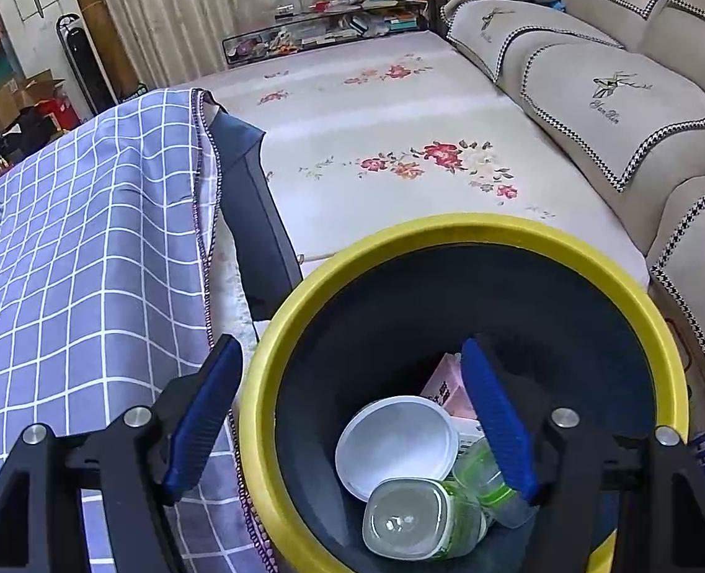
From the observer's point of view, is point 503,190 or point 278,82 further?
point 278,82

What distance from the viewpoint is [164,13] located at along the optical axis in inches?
73.19

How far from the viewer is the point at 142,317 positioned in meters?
0.18

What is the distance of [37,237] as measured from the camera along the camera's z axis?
227 millimetres

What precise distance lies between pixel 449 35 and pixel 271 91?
0.92 metres

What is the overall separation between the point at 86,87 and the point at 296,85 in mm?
1362

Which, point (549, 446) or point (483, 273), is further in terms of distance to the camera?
point (483, 273)

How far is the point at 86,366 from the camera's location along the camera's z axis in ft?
0.49

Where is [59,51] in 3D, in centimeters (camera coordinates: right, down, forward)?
(-178.5, -134.4, 144.7)

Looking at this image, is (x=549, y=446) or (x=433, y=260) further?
(x=433, y=260)

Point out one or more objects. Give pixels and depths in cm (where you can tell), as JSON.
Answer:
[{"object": "clear bottle", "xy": [416, 518]}, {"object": "white lid", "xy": [394, 444]}, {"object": "pink carton", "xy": [444, 382]}, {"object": "blue checked cloth", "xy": [62, 261], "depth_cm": 20.1}]

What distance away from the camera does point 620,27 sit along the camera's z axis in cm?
97.7

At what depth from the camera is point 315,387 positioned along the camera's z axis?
0.22 metres

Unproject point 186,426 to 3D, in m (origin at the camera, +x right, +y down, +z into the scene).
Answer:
(-0.037, 0.033, 0.077)

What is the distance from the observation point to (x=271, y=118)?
137.9 cm

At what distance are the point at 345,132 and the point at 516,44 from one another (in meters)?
0.69

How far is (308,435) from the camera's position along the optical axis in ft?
0.69

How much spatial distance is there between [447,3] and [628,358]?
1995mm
